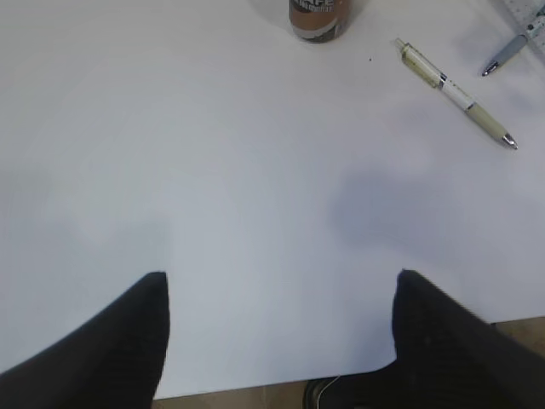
If a tape measure were stretched from the green-white pen near (x=411, y=55) to the coffee, which way would it unroll in the image, left or right?
Answer:
left
Would a left-to-right scan of this photo reach the green-white pen near (x=411, y=55) before the coffee?
Answer:
no
If this photo were cropped to just its left half, would most of the pale blue pen near (x=534, y=27) survive the crop?
Answer:
no
